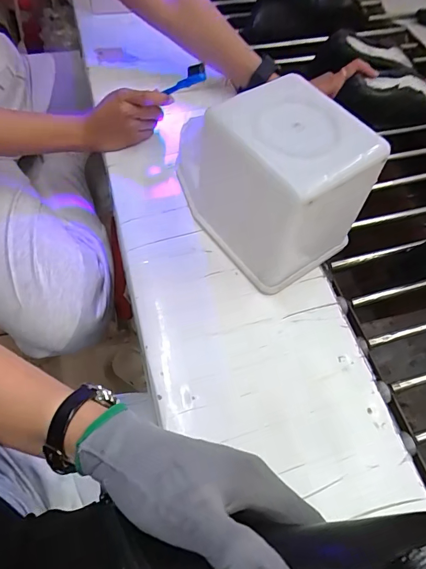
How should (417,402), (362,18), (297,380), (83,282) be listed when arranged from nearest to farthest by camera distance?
(297,380), (83,282), (417,402), (362,18)

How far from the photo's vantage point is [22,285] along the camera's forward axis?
54.1cm

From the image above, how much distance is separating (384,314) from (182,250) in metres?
0.378

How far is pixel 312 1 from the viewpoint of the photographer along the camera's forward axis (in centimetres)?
84.8

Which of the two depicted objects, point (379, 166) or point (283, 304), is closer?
point (379, 166)

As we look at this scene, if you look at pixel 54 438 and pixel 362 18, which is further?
pixel 362 18

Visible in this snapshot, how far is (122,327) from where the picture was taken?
1263 mm

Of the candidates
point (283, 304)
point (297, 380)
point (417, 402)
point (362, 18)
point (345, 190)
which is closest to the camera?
point (345, 190)

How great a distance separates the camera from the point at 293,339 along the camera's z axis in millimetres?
463

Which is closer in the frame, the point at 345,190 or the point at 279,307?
the point at 345,190

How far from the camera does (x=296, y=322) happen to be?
1.559 feet

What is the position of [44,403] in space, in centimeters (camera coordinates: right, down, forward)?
(-10.4, 7.3, 25.4)

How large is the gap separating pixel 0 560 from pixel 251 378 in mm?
264

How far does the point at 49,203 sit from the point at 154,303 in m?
0.303

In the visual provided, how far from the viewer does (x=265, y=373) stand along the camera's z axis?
44.2cm

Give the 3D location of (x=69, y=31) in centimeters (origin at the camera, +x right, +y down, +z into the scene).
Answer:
(-37.3, -65.6, 107.3)

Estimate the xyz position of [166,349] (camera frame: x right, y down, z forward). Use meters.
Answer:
(-0.050, 0.071, 0.448)

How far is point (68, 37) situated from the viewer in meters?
1.088

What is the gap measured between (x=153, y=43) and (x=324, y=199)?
0.514m

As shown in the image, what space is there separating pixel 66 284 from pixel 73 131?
0.206 metres

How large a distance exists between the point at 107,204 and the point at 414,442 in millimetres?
821

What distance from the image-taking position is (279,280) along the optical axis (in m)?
0.477

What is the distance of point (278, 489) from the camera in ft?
0.725
